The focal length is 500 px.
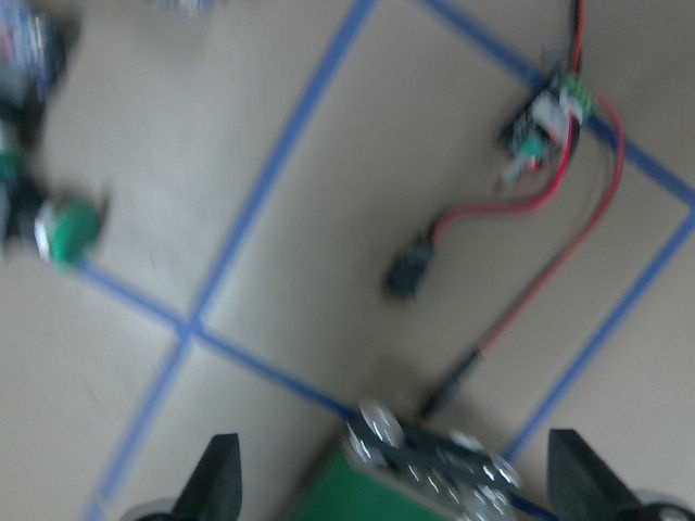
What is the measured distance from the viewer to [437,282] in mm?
338

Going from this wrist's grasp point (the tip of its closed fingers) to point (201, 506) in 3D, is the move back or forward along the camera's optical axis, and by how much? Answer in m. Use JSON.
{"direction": "back", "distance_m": 0.049}

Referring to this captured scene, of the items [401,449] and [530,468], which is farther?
[530,468]

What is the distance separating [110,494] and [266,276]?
21.7 cm

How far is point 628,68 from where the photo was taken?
0.299m

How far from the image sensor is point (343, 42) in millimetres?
291

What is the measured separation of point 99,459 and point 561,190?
37.8 cm

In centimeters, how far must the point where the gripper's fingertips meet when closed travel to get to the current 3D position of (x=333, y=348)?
18.9

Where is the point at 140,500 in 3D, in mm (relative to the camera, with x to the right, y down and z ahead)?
(-160, 182, 384)

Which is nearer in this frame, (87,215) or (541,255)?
(87,215)

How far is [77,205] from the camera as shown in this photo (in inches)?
12.37

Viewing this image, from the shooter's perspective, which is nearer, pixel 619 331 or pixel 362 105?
pixel 362 105

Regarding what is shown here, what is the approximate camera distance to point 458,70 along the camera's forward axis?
0.297 metres

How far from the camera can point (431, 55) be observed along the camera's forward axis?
294mm

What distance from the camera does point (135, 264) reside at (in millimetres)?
328

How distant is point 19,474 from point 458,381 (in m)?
0.335

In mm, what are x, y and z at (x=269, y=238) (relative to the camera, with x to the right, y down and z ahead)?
(-52, -16, 325)

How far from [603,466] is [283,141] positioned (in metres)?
0.245

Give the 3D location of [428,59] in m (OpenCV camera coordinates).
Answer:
(0.046, -0.119, 0.295)

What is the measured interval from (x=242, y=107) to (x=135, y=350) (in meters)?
0.180

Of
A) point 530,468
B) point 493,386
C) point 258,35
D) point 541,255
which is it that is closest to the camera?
point 258,35

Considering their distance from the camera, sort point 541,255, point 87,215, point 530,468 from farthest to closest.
point 530,468 > point 541,255 > point 87,215

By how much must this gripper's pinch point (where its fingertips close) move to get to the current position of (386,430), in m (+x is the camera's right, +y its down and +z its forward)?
(0.009, 0.044, 0.144)

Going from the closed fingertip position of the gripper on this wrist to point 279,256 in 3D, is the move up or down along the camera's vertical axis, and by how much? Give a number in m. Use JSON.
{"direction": "up", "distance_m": 0.061}

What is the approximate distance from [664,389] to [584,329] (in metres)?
0.084

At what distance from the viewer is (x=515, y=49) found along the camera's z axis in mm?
294

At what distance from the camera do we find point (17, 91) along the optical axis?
0.292 meters
